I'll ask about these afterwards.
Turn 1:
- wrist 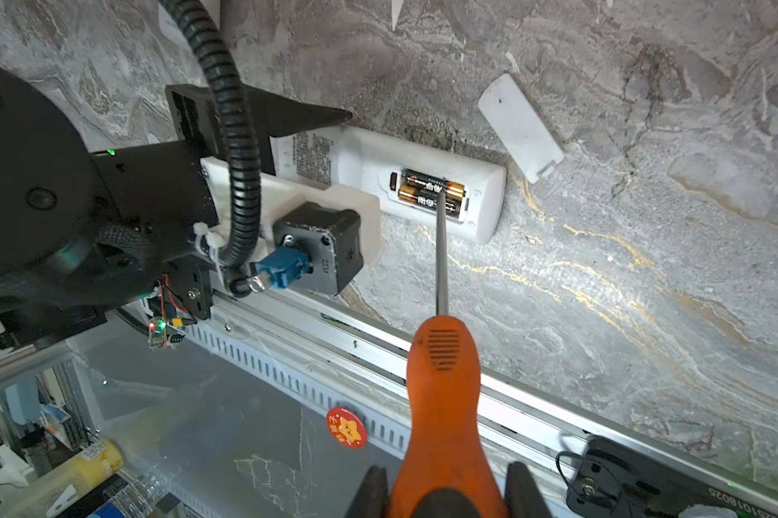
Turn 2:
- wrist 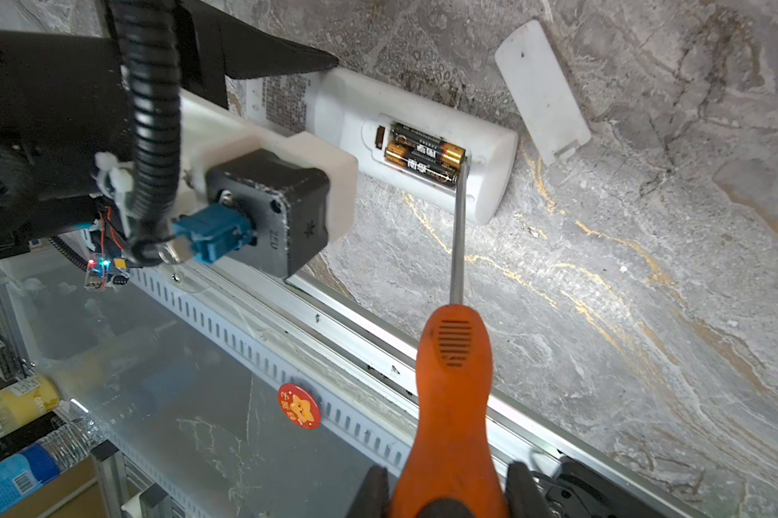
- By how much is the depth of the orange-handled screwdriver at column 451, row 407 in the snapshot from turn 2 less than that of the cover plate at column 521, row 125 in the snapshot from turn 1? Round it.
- 13 centimeters
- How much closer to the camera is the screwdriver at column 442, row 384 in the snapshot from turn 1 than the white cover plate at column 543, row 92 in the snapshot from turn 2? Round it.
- 8 centimeters
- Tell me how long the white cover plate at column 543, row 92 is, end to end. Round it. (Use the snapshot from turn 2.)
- Around 6 centimeters
